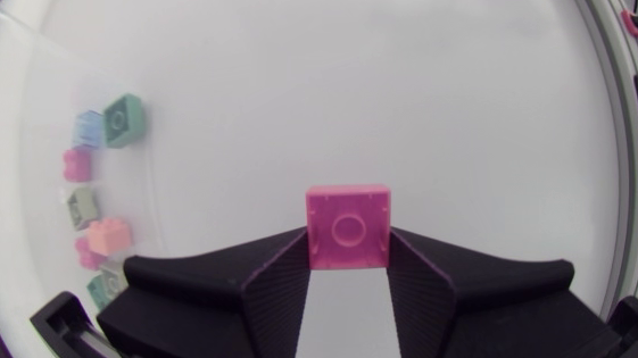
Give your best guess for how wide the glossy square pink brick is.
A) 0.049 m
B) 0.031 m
B
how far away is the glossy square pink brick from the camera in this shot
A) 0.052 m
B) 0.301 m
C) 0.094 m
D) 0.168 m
C
